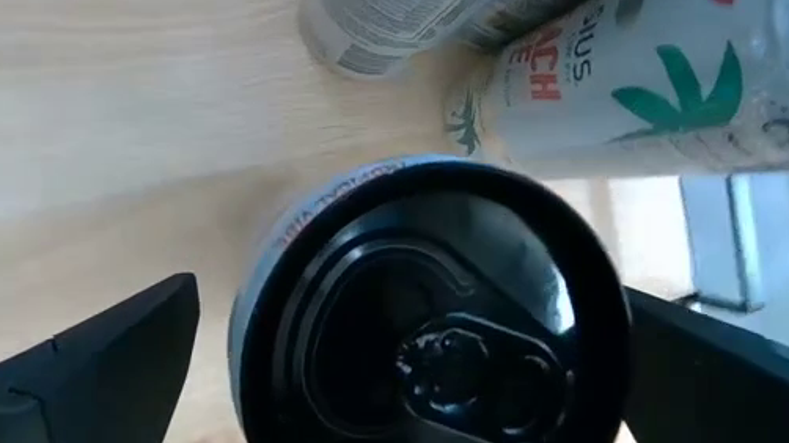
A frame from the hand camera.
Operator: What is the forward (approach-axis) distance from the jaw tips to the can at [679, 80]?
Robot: Approx. 1.3 cm.
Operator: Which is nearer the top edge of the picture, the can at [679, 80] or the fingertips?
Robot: The can at [679, 80].
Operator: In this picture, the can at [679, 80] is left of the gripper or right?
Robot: Right!
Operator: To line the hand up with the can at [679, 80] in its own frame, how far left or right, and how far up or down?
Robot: 5.8 cm to the right, 4.3 cm up.
